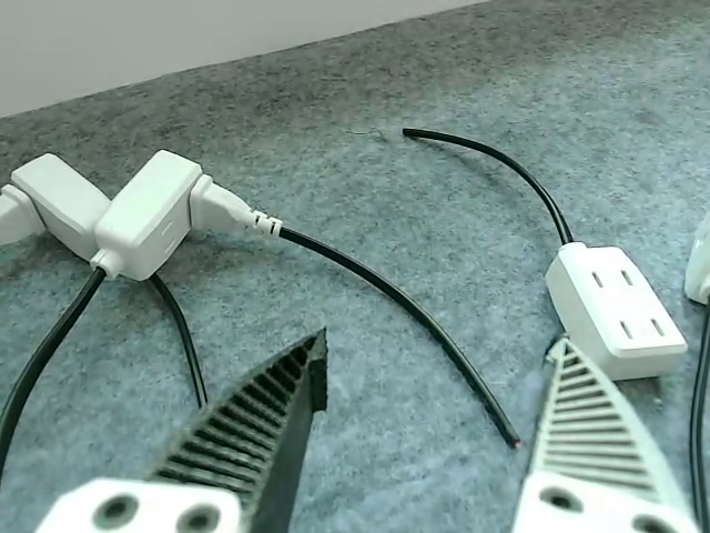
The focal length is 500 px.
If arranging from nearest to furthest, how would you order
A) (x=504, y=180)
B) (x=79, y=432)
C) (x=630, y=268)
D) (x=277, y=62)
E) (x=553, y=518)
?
(x=553, y=518) < (x=79, y=432) < (x=630, y=268) < (x=504, y=180) < (x=277, y=62)

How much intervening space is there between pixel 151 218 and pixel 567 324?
16.1 centimetres

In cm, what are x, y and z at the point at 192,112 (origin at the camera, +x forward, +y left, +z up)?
(30.3, 9.8, 9.3)

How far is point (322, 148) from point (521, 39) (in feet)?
0.642

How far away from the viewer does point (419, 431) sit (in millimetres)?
169

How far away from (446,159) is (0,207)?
208mm

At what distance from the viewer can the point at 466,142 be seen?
0.878 feet

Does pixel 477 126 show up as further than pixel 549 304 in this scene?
Yes

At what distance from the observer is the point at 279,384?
0.107m

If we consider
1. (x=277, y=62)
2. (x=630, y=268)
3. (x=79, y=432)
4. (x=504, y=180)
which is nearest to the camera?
(x=79, y=432)

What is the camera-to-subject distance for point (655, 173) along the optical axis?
0.261m

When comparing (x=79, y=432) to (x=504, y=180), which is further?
(x=504, y=180)

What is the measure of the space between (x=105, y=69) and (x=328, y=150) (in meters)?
0.160

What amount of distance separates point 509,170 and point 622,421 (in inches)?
7.44

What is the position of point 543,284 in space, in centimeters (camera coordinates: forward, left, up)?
(21.1, -7.9, -0.7)

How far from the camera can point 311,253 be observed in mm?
224

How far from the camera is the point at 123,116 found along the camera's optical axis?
0.989ft

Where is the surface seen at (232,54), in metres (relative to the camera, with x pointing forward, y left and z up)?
(0.350, 0.085, 0.148)

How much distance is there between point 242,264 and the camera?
0.220 metres

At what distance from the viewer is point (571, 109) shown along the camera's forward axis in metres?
0.305

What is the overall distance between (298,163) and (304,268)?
7.7cm

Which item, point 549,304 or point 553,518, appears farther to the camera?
point 549,304

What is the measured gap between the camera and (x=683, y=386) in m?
0.179
